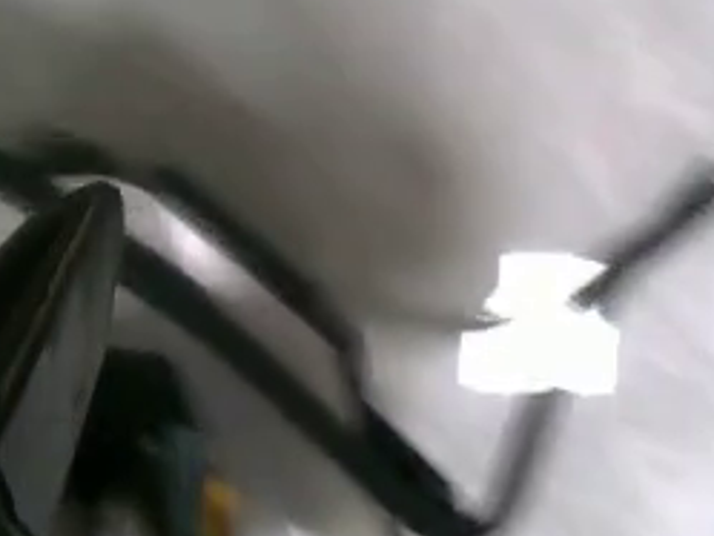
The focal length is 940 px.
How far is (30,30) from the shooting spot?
2.414ft

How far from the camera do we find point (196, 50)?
73.8 centimetres

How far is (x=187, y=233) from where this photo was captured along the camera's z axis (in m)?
0.527

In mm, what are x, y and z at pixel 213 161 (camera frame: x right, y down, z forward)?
(-112, -85, 757)

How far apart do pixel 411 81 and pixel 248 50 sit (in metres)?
0.130

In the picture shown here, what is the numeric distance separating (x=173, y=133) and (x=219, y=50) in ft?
0.247

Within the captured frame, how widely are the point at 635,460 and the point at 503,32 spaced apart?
1.251 ft

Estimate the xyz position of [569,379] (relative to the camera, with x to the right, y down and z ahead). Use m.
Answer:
(0.181, 0.094, 0.788)

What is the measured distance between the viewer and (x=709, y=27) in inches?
28.10

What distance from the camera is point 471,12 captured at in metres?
0.724

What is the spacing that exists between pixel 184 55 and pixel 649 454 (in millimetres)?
511

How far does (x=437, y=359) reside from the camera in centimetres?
79.2

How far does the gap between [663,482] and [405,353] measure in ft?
0.836

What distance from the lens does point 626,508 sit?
817mm

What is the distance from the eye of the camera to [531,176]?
747 millimetres

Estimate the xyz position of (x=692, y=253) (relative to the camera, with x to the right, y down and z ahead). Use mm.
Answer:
(277, -12, 755)

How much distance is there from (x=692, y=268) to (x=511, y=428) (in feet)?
0.667

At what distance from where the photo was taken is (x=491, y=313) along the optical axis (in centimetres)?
77.8
